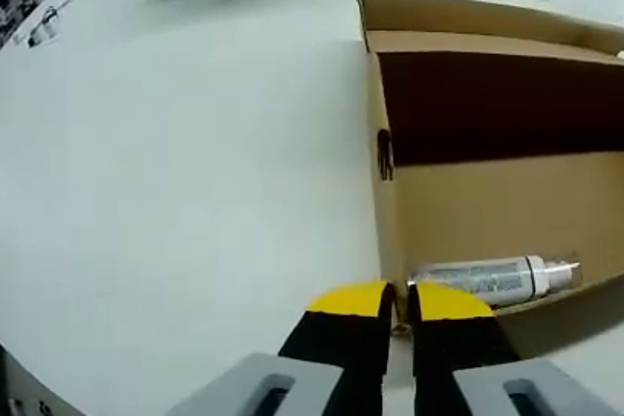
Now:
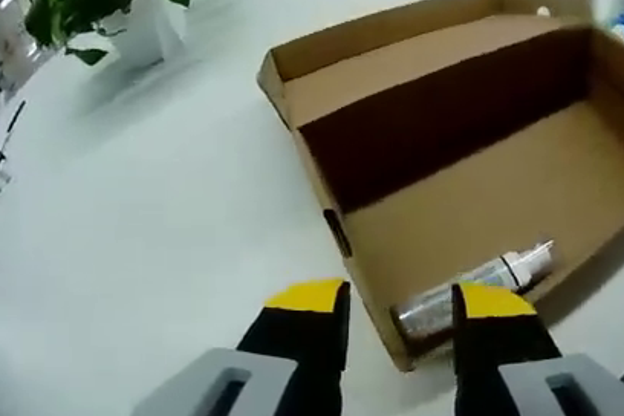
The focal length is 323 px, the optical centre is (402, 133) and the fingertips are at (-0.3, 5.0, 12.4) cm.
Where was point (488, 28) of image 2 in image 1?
[570, 50]
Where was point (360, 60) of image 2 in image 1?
[444, 34]
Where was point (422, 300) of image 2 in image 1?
[433, 272]
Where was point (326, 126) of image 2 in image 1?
[403, 65]
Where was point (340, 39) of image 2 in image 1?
[429, 10]
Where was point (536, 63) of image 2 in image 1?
[608, 91]
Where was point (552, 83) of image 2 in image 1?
[615, 120]
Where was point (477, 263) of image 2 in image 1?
[503, 255]
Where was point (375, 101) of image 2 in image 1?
[455, 61]
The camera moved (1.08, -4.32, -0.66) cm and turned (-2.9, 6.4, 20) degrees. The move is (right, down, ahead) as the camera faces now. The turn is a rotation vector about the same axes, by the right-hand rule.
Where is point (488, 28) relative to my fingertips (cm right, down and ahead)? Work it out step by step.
Same point in image 1: (570, 50)
Lens distortion: too large to triangulate
Estimated depth ≈ 31.4 cm
Right of the camera ≈ 9.0 cm
Down from the camera ≈ -10.9 cm
Offset = (right, down, depth) - fingertips = (9.0, -10.9, 31.4) - (-0.3, 5.0, 12.4) = (9.3, -15.9, 19.0) cm
Between the fingers? no
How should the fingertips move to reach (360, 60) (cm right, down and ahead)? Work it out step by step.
Same point in image 1: (444, 34)
Lens distortion: small
Without the rotation = (444, 34) rotated by (2.9, -6.4, -20) degrees = (369, 14)
Parallax in y = 14 - 60 = -46 px
Pixels from centre = 14 - 133 = -119 px
Depth = (focal length * move down - pixels from centre * move ahead) / parallax = (323 * (-4.32) - (-119) * (-0.66)) / (-46) = (-1395.36 - 78.54) / (-46) = -1473.9 / (-46) = 32.0 cm
Right of the camera ≈ -4.3 cm
Down from the camera ≈ -7.5 cm
Offset = (right, down, depth) - fingertips = (-4.3, -7.5, 32.0) - (-0.3, 5.0, 12.4) = (-4.0, -12.5, 19.6) cm
Between the fingers? no
